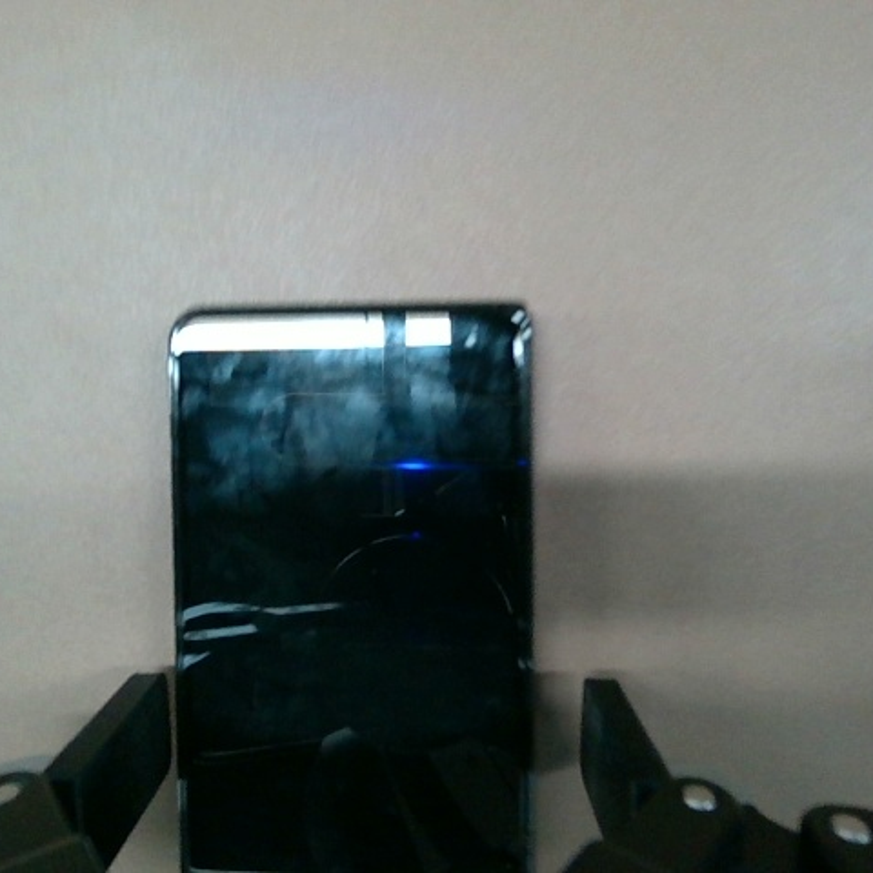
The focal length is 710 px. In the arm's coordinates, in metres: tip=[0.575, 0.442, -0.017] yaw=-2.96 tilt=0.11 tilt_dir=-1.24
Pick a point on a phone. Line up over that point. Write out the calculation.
Phone: pixel (353, 490)
Going straight down, the gripper lands at: (382, 695)
Offset right in the picture: about -0.002 m
Offset up in the picture: about 0.049 m
Picture right, in the arm's axes = (cos(yaw), sin(yaw)) = (cos(-2.96), sin(-2.96)) = (-0.984, -0.181)
Picture up, in the arm's axes = (-sin(yaw), cos(yaw)) = (0.181, -0.984)
Move = offset right * picture right + offset up * picture up = -0.002 * (-0.984, -0.181) + 0.049 * (0.181, -0.984) = (0.011, -0.048) m
New position = tip + move = (0.575, 0.442) + (0.011, -0.048) = (0.586, 0.394) m
Distance to move = sqrt(0.011^2 + (-0.048)^2) = 0.049 m
Lined up before the move (within 0.02 m)? 0.049 >= 0.02, so no
